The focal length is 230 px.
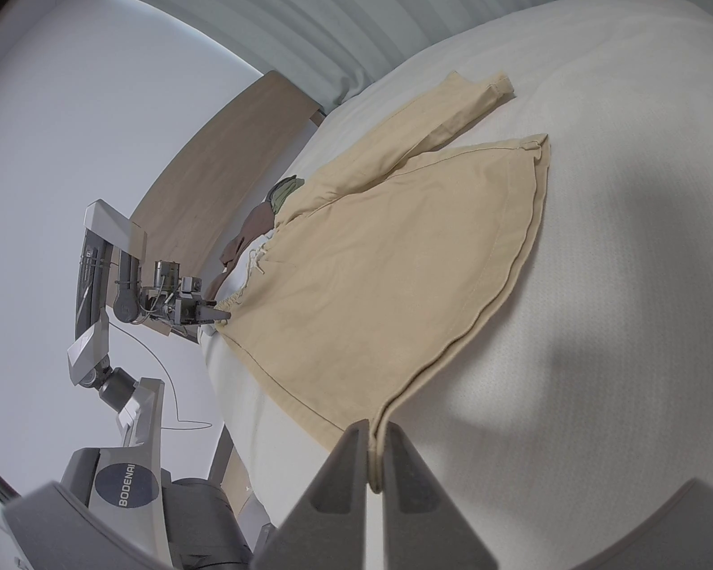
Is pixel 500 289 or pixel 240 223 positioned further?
pixel 240 223

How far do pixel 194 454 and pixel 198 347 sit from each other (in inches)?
23.44

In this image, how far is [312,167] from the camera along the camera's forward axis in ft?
2.152

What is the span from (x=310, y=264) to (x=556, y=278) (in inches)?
8.93

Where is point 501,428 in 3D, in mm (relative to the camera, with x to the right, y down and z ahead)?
(65, 64, 82)

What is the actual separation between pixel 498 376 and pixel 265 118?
4.904 feet

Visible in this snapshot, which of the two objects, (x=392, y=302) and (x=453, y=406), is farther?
(x=392, y=302)

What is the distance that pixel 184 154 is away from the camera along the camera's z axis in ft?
2.866

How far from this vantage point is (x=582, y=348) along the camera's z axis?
0.236 feet

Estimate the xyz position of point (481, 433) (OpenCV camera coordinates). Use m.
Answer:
(0.058, 0.069, 0.087)

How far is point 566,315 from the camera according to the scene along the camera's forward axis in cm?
8.3

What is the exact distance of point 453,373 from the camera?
110mm

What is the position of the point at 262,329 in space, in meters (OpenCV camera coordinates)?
(-0.111, 0.051, 0.263)

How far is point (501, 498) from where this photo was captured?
64 mm

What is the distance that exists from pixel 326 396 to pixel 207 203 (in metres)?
1.132

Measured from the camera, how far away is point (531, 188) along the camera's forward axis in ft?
0.375

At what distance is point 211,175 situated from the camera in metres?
0.951

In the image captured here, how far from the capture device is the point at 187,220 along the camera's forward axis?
896 mm

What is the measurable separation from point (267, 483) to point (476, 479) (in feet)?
0.650

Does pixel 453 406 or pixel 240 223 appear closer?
pixel 453 406

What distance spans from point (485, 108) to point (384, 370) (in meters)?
0.268

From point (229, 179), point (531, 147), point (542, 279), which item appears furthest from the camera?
point (229, 179)

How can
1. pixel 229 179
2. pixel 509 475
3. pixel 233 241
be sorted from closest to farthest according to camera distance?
pixel 509 475, pixel 233 241, pixel 229 179
